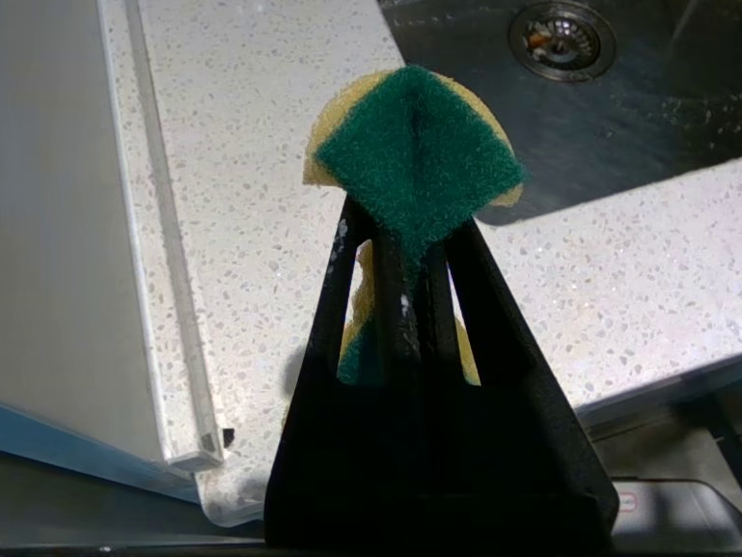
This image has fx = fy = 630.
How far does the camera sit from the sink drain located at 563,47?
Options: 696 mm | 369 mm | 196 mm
696 mm
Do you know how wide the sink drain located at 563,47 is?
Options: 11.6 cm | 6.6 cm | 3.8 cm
11.6 cm
